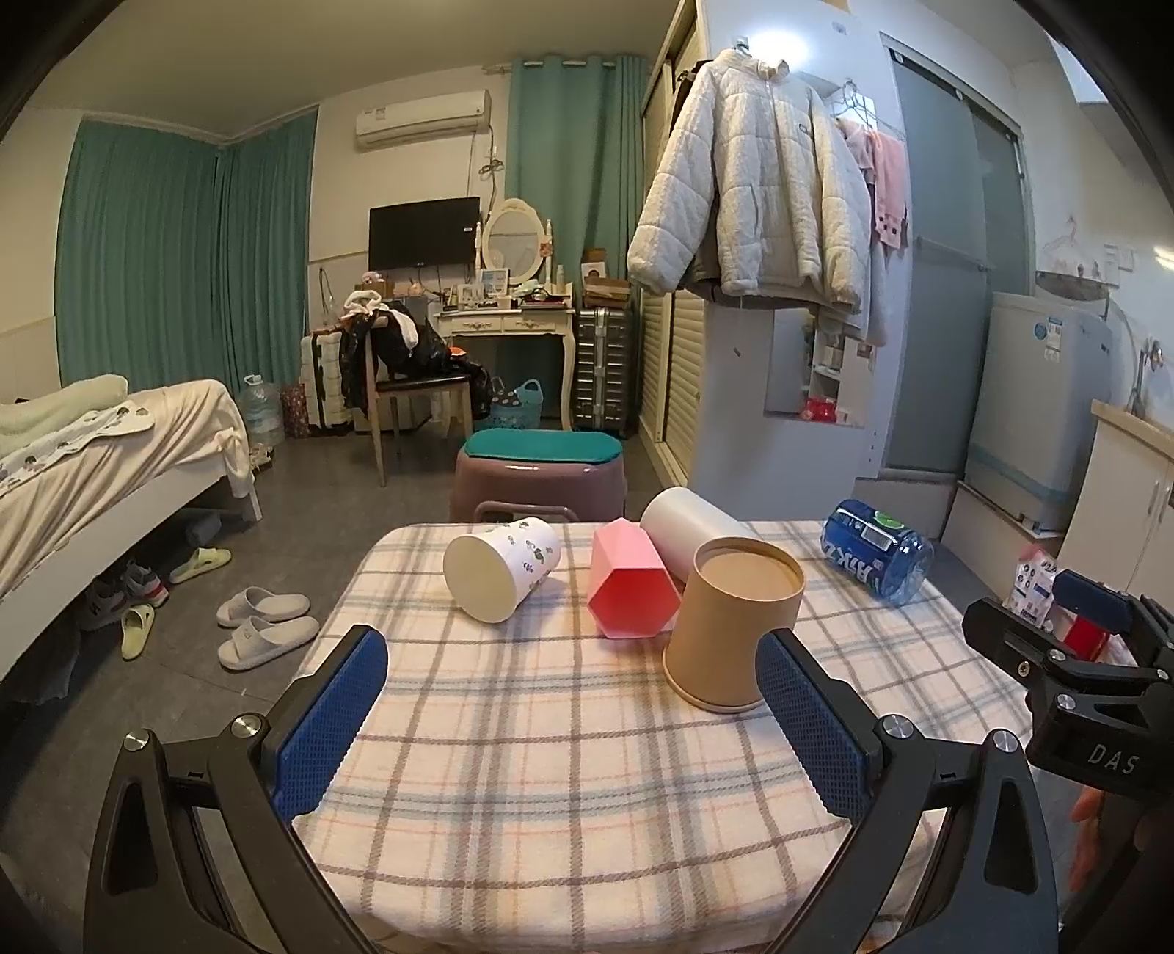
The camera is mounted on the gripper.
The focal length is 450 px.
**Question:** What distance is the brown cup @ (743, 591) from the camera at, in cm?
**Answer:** Looks like 24.8 cm.

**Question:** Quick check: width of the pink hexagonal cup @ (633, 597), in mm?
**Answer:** About 59 mm across.

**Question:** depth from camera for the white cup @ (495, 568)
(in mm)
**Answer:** Maybe 319 mm.

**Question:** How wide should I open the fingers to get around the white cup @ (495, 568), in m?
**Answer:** My estimate is 0.063 m.

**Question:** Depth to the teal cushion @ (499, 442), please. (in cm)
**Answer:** That's 89.6 cm.

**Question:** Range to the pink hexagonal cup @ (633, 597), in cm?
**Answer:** The camera is 31.2 cm from the pink hexagonal cup @ (633, 597).

